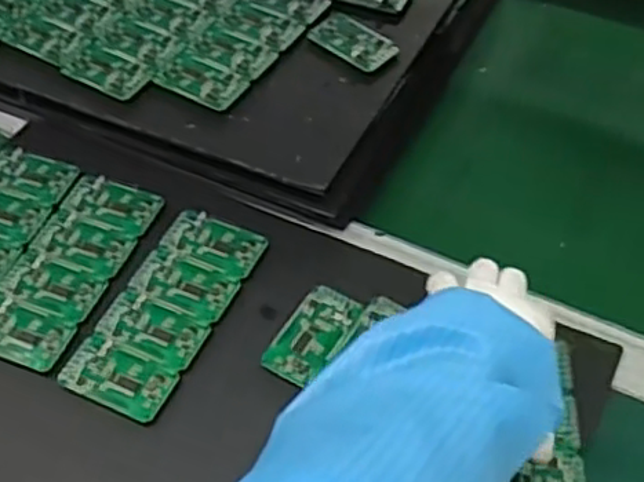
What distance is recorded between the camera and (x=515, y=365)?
0.40m

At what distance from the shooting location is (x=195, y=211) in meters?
0.64

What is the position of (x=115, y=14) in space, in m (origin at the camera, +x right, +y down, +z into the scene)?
(-0.185, -0.203, 0.748)

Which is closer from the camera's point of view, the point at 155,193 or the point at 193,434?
the point at 193,434

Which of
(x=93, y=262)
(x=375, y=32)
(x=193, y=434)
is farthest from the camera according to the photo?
(x=375, y=32)

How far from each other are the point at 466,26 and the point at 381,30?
10.2 cm

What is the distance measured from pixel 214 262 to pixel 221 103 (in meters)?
0.14

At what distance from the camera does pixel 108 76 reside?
0.69 meters

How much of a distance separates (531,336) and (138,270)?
0.31 metres

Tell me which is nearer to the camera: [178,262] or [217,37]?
[178,262]

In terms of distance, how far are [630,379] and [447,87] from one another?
12.50 inches

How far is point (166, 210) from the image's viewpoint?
648mm

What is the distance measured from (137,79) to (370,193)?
8.46 inches

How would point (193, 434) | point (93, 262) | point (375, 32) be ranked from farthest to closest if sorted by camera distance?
point (375, 32) → point (93, 262) → point (193, 434)

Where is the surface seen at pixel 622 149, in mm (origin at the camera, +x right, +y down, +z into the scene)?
(260, -79, 709)

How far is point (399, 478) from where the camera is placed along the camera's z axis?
0.30m

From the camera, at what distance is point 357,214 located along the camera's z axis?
0.65m

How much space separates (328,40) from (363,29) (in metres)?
0.03

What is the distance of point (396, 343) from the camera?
39.9 cm

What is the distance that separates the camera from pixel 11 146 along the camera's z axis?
703mm

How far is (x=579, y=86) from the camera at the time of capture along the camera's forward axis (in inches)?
29.30

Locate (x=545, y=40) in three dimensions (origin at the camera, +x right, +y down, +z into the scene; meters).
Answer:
(0.215, -0.193, 0.789)

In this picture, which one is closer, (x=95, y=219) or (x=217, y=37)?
(x=95, y=219)
